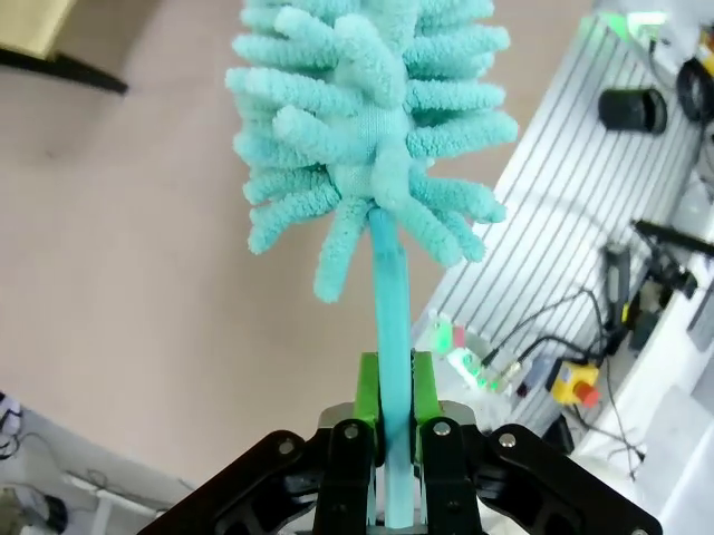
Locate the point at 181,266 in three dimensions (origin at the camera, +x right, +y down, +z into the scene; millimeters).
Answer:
(-174, -7, 372)

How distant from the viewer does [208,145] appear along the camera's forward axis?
341 millimetres

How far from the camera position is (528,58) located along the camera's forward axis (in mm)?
375

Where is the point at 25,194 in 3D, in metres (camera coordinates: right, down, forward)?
(-0.340, -0.081, 0.306)

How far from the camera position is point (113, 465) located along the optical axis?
1.40 metres

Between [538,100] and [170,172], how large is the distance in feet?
1.28

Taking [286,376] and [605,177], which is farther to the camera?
[605,177]

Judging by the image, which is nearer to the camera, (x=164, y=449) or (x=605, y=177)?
(x=164, y=449)

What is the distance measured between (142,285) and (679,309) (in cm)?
89.3

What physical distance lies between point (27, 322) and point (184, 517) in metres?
0.43

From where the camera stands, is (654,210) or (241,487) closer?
(241,487)

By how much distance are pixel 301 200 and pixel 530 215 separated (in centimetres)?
55.3

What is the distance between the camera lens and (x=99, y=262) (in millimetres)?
350

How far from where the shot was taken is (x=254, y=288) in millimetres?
395

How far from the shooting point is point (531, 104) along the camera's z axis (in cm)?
39.2

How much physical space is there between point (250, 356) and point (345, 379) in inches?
4.38

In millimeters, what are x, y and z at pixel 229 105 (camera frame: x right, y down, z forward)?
(-118, -153, 334)

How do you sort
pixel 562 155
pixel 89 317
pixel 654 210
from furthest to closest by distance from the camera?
pixel 654 210, pixel 562 155, pixel 89 317

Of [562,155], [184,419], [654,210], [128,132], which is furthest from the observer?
[654,210]

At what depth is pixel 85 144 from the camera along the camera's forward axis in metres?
0.31

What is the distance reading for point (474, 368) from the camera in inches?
24.02

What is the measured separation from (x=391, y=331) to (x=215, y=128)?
0.30 m

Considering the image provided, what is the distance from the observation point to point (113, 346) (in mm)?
380
